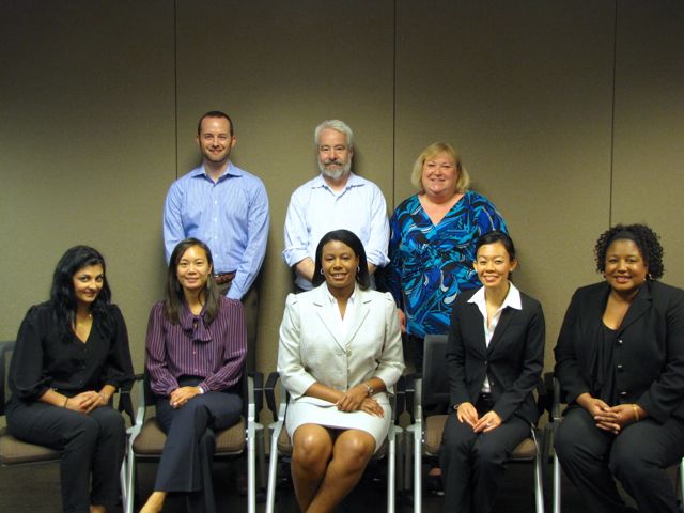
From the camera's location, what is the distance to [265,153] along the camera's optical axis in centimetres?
493

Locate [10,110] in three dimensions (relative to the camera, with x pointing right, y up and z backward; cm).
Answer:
(-208, 91, -491)

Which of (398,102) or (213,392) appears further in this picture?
(398,102)

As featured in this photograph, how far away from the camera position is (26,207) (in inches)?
196

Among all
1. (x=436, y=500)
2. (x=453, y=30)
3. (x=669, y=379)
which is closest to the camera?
(x=669, y=379)

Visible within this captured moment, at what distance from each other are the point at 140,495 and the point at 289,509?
79 cm

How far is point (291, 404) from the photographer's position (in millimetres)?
3676

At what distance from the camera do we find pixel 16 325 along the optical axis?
503 centimetres

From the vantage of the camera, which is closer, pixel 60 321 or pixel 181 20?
pixel 60 321

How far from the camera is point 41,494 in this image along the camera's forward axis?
4.12 meters

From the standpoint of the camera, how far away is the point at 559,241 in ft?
16.1

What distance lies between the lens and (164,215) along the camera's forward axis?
4676 millimetres

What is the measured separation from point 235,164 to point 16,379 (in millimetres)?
1949

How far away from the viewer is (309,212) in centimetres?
454

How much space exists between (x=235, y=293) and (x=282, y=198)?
815 mm

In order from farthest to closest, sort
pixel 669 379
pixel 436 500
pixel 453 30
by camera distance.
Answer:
pixel 453 30
pixel 436 500
pixel 669 379

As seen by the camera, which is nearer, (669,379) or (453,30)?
(669,379)

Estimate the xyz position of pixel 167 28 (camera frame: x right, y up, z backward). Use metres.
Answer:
(-1.09, 1.42, -4.90)

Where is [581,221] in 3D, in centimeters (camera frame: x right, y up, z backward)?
(150, 22, -490)

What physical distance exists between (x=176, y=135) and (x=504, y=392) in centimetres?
265

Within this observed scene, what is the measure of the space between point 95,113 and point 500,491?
10.8 ft

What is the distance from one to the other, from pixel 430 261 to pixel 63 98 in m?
2.53

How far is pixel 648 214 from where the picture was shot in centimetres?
488
